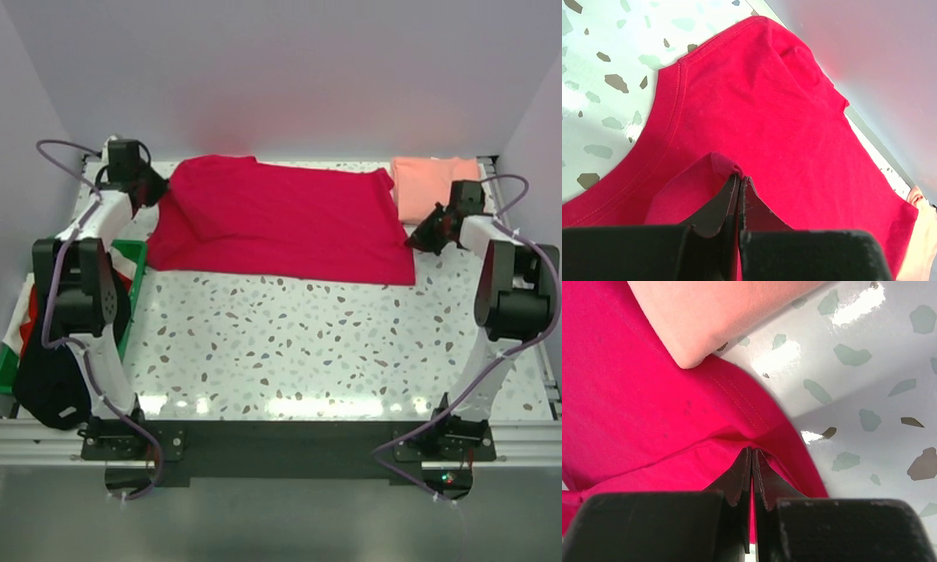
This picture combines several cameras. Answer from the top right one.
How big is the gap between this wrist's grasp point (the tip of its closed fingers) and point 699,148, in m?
0.110

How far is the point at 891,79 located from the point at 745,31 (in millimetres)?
212

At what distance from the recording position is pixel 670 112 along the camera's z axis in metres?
0.224

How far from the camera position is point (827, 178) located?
375mm

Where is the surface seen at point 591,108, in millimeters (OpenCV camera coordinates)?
(-136, -28, 189)

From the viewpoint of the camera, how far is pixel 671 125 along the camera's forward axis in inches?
8.87

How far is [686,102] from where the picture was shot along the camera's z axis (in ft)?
0.762

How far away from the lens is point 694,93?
0.773 feet

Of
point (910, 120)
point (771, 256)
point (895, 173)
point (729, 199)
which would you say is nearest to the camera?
point (771, 256)

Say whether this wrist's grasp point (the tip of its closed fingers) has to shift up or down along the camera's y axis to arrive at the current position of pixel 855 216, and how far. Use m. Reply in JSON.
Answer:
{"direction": "down", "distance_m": 0.118}

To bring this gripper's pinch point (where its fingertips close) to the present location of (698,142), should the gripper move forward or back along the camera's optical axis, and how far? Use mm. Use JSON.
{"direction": "forward", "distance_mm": 96}

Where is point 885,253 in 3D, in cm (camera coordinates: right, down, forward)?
(30.2, 25.4, 51.7)

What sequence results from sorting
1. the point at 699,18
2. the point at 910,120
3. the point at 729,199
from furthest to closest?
the point at 910,120
the point at 699,18
the point at 729,199

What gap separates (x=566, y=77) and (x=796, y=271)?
0.224 m

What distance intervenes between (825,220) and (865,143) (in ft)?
0.550

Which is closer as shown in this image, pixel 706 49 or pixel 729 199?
pixel 729 199

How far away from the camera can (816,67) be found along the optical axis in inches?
12.73

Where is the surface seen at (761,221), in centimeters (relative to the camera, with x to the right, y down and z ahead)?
(0.3, 2.7, 7.7)

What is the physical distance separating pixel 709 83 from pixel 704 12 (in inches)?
2.91

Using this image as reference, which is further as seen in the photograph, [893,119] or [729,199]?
[893,119]

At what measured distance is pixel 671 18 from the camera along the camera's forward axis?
8.60 inches

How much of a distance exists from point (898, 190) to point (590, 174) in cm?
60.7

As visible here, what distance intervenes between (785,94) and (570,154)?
0.752 ft

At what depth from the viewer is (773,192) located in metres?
0.311

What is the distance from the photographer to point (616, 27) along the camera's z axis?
0.194m

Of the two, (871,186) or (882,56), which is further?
(871,186)

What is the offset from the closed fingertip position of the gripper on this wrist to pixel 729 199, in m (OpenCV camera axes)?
(-0.002, 0.001, -0.049)
